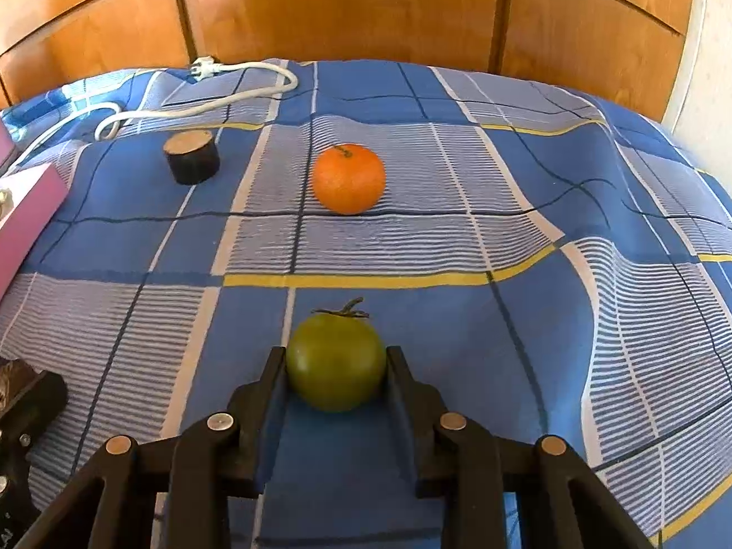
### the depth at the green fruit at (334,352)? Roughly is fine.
around 10 centimetres

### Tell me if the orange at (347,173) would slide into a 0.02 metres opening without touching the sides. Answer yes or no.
no

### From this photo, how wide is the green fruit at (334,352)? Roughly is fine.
around 3 centimetres

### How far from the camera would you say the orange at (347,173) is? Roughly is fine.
around 17 centimetres

